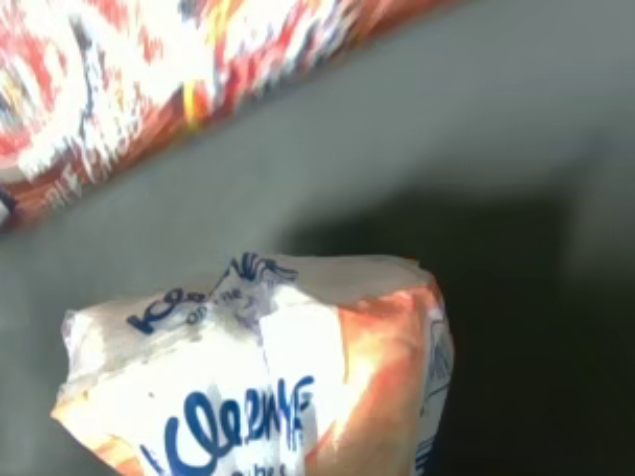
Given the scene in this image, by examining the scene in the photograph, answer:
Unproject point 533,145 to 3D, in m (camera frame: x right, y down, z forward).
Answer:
(0.036, -0.016, 0.118)

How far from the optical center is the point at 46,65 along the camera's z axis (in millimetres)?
112

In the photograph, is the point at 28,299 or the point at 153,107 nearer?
the point at 153,107

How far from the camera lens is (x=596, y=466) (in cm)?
12.4

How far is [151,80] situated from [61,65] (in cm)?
1.5

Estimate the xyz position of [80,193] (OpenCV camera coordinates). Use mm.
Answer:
(-46, -9, 132)

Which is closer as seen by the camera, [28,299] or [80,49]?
[80,49]

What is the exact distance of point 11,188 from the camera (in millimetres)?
122

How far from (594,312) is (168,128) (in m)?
0.081

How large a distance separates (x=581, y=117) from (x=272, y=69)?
52 millimetres

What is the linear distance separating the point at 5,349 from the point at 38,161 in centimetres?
4.6

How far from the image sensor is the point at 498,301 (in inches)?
4.83

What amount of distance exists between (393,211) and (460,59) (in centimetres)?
2.8

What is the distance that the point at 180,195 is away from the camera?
0.423ft

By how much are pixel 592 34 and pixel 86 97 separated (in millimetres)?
84

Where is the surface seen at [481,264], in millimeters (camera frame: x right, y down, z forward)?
(29, 5, 122)

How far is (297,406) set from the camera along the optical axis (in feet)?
0.227

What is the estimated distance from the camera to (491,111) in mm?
118

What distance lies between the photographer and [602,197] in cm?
11.8

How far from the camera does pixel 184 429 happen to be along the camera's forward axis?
0.071 meters
